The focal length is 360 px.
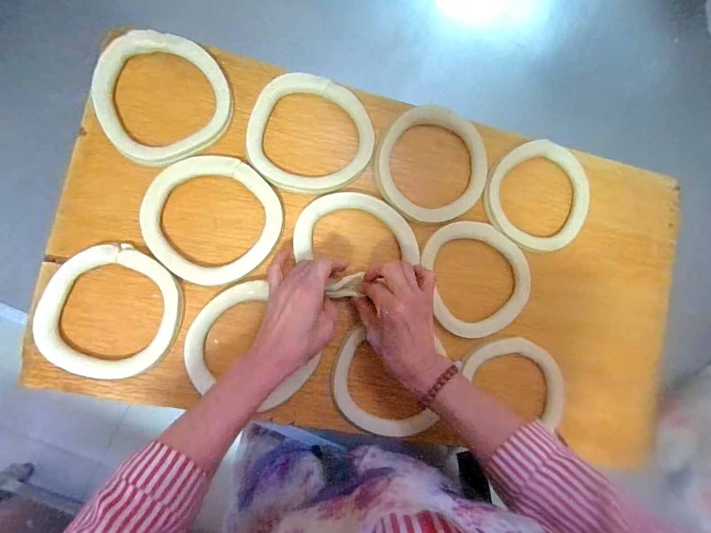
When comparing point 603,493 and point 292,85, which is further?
point 292,85

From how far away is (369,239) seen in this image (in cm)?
44.8

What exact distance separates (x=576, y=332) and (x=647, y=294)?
0.114 meters

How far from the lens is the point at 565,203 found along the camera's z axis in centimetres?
49.5

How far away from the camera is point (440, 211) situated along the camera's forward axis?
1.513 ft

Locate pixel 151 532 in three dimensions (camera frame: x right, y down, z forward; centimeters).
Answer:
(-14.2, 18.5, 24.8)

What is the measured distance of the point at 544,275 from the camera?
523 mm

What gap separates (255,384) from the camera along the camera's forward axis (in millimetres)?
321

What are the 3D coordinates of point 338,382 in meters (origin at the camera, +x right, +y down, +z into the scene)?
(-0.020, 0.139, 0.426)

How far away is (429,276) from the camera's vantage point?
1.320ft

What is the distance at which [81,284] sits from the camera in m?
0.400

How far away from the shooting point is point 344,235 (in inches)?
17.54

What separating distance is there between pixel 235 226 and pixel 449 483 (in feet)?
1.237

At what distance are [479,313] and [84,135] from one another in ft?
1.759

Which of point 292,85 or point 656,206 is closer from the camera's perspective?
point 292,85

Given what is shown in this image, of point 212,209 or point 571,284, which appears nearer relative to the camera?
point 212,209

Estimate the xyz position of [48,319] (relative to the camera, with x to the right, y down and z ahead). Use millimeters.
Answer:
(-333, 57, 386)

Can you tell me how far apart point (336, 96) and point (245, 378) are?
1.142 feet

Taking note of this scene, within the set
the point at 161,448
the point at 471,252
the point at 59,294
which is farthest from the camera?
the point at 471,252

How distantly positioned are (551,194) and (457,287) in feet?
0.598

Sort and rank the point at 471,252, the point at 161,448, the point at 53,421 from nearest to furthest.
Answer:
1. the point at 161,448
2. the point at 471,252
3. the point at 53,421

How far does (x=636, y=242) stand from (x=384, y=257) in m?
0.377

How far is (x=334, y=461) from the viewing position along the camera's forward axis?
1.217ft
